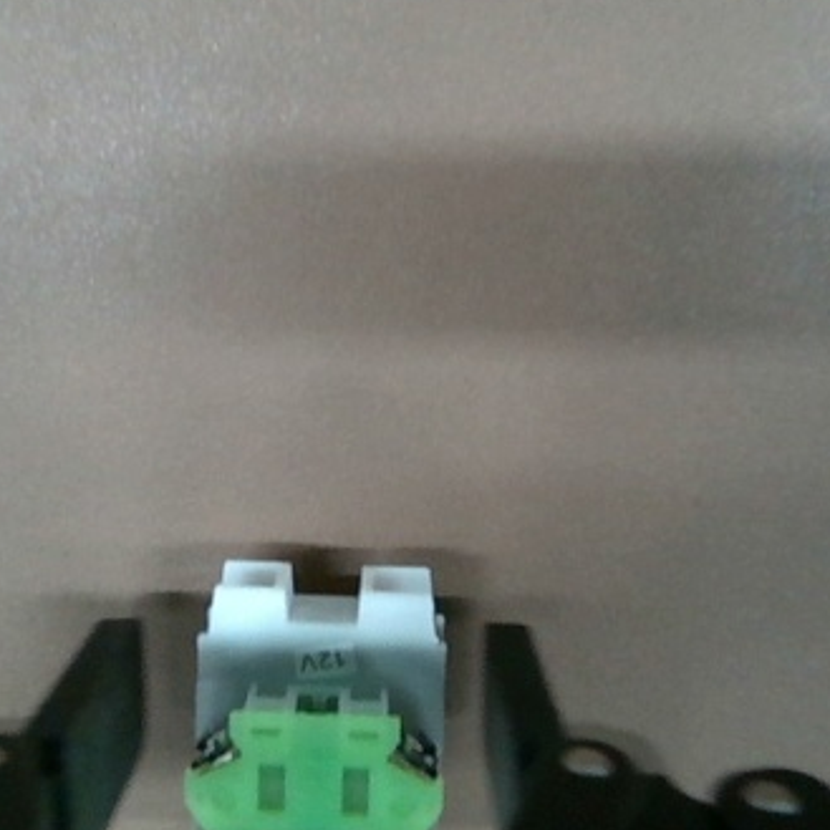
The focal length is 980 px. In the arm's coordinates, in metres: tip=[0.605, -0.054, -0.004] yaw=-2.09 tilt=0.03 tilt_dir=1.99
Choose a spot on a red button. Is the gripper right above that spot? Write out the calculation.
Red button: at (316, 780)
Spot straight below the gripper: (309, 706)
Gap right in the picture ≈ 0.003 m
Gap up in the picture ≈ 0.004 m
Picture right, in the arm's axes = (cos(yaw), sin(yaw)) = (cos(-2.09), sin(-2.09)) = (-0.496, -0.868)
Picture up, in the arm's axes = (-sin(yaw), cos(yaw)) = (0.868, -0.496)
Move = gap right · picture right + gap up · picture up = 0.003 · (-0.496, -0.868) + 0.004 · (0.868, -0.496) = (0.002, -0.005) m
Goal = tip + move = (0.605, -0.054) + (0.002, -0.005) = (0.607, -0.059) m
Distance to move = √(0.002² + (-0.005)²) = 0.005 m
Lined up (within 0.02 m)? 0.005 < 0.02, so yes
